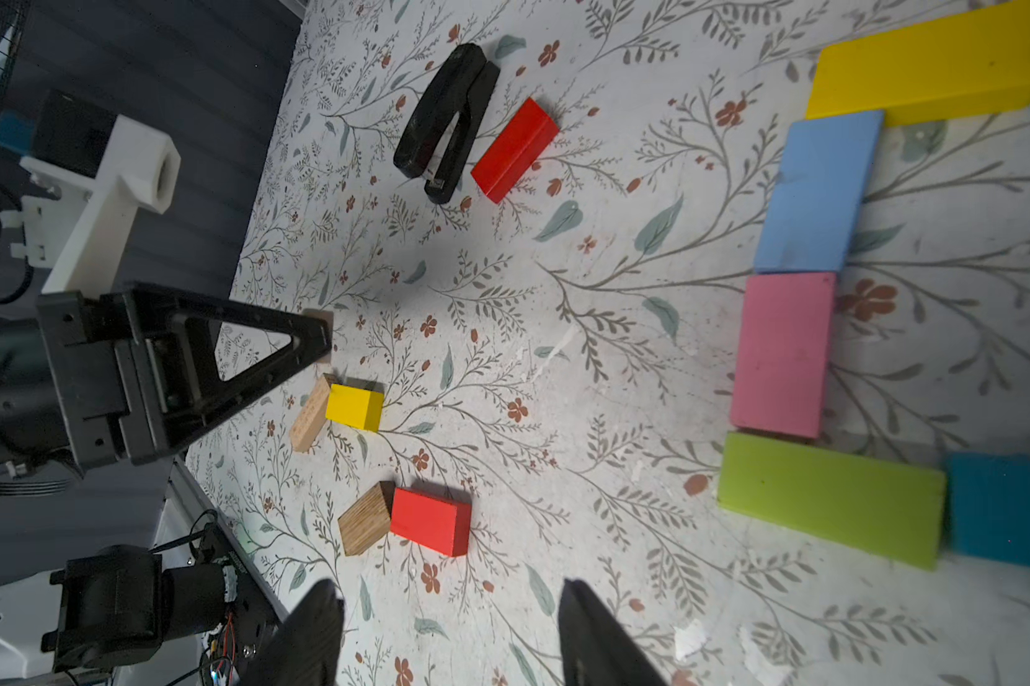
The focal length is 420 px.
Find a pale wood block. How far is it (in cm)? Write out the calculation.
Location: (309, 416)
Edges: (295, 451), (329, 385)
Size in the image = sqrt((329 - 295)**2 + (451 - 385)**2) = 74 px
Actual size ~ 7.4 cm
Depth = focal length * actual size / size in the image = 420 * 7.4 / 74 = 42.0 cm
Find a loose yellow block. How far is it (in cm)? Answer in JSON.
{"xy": [355, 406], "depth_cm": 34.9}
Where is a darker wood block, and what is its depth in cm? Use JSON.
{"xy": [364, 518], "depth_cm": 31.5}
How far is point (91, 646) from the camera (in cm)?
33.4
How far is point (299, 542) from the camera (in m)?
0.392
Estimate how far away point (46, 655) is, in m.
0.320
